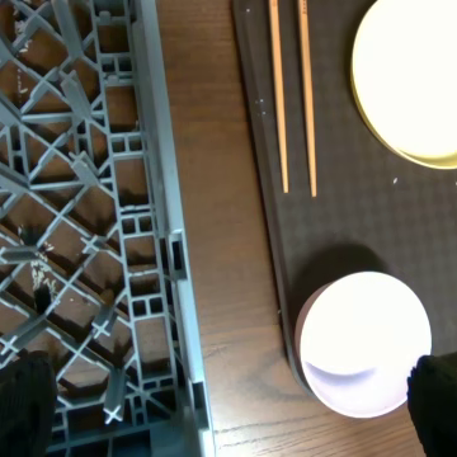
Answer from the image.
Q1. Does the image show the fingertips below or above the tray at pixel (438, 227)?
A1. Below

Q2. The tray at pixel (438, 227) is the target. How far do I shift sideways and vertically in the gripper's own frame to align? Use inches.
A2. 8.1 in to the right, 4.3 in down

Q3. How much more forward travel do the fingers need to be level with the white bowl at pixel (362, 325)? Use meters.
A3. About 0.234 m

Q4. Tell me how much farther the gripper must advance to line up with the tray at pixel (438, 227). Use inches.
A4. About 11.9 in

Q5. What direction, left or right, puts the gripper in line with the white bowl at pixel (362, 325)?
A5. Right

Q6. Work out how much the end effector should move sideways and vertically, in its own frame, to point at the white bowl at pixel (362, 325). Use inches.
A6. 4.7 in to the right, 7.0 in down

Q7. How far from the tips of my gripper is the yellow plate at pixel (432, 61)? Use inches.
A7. About 17.0 in

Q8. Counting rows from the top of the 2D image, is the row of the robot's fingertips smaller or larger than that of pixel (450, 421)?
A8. Smaller

